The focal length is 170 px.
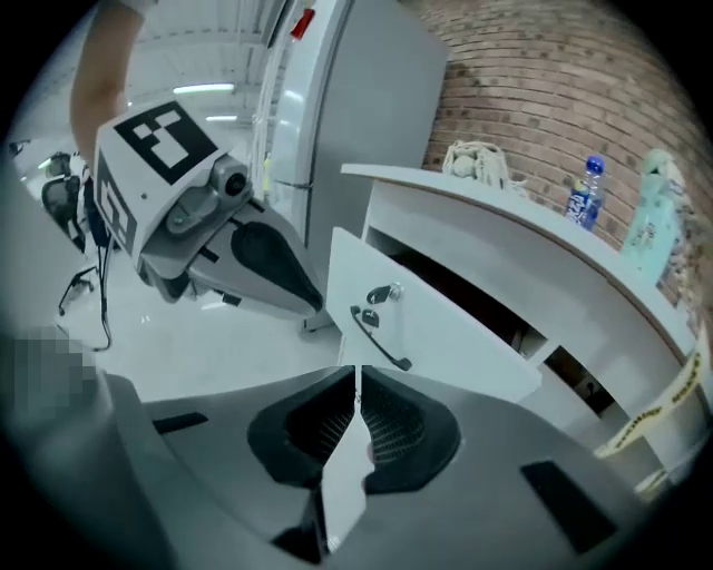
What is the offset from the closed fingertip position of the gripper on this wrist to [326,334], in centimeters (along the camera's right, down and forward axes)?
(-14.7, 18.9, 71.1)

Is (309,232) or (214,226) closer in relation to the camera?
(214,226)

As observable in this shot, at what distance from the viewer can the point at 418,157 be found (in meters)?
0.59

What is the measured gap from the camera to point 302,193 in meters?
0.45

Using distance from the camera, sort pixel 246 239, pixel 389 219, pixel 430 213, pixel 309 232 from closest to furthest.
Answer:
pixel 246 239 → pixel 430 213 → pixel 389 219 → pixel 309 232

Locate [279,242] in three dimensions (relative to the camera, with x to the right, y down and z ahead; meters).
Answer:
(-0.070, -0.039, 0.139)

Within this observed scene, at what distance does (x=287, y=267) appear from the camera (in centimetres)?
14.2

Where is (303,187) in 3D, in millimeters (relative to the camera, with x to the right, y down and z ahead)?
(-158, -287, 438)

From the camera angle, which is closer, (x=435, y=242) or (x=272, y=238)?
(x=272, y=238)

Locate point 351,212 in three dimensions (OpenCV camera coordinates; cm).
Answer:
(-2.3, -26.9, 58.3)

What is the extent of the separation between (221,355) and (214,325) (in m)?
0.19

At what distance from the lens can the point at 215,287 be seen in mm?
85

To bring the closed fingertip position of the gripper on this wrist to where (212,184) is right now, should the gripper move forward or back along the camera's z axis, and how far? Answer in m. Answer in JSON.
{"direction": "back", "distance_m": 0.021}

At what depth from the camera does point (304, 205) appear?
1.554 ft

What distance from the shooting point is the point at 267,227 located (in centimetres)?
13.0

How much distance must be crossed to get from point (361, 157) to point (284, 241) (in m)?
0.52

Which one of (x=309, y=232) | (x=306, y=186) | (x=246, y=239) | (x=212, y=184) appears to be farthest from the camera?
(x=309, y=232)

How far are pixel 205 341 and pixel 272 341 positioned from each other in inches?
13.51

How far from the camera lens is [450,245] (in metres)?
0.18

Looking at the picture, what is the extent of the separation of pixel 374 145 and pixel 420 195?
0.45m

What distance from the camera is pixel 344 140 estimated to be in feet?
1.36

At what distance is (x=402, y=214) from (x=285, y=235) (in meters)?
0.17

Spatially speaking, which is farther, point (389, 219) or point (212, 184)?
point (389, 219)

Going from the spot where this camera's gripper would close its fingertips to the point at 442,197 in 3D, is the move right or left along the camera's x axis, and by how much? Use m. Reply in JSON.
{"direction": "right", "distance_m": 0.106}

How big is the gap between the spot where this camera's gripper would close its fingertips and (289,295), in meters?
0.07

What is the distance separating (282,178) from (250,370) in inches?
30.34

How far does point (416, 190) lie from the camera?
0.20 metres
